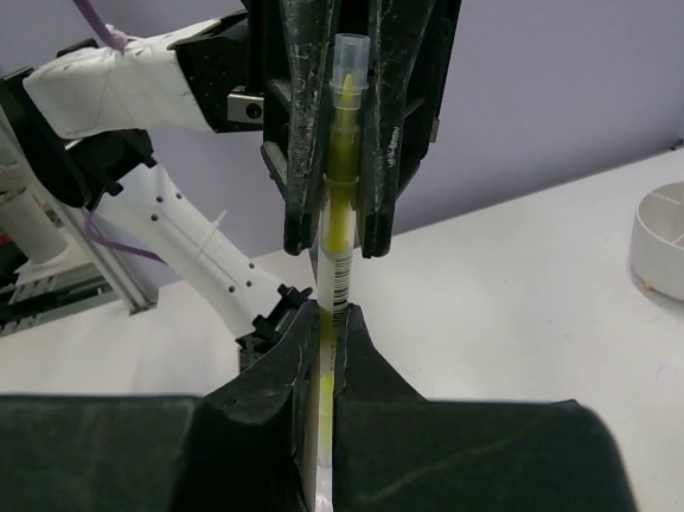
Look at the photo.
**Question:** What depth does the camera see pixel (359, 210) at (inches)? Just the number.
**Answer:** 4.4

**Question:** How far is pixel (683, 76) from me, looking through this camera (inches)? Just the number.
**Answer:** 30.4

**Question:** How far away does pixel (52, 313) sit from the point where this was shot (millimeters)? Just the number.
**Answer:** 855

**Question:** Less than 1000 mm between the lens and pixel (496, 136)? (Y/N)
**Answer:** Y.

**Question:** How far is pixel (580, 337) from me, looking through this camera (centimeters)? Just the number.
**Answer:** 55.6

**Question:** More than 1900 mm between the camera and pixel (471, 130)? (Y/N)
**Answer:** N.

